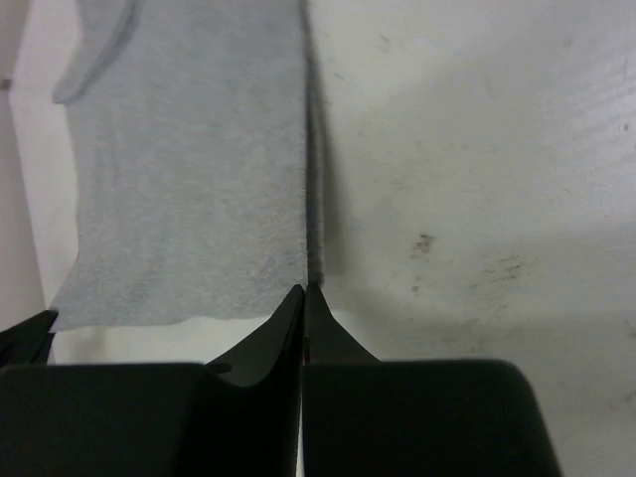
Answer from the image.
**Looking at this photo, is pixel [379, 413] or pixel [461, 338] farther from where the picture was taken?**
pixel [461, 338]

**Distance from the scuffed white table at [477, 199] to pixel [255, 208] (centimetres)? Round it.**
11cm

**Could you estimate how far the scuffed white table at [477, 199] is from the camera (centimetres)? Round it.**
13cm

